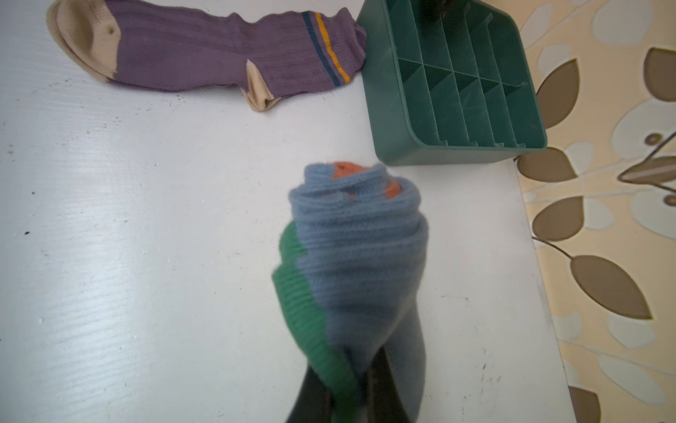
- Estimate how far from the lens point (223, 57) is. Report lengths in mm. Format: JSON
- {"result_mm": 252}
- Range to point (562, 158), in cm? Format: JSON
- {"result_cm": 45.5}
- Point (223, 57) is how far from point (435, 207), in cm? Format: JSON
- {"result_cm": 33.3}
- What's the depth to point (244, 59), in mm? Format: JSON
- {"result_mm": 263}
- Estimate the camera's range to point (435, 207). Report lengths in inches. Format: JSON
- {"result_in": 14.7}
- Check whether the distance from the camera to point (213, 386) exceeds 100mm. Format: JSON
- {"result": true}
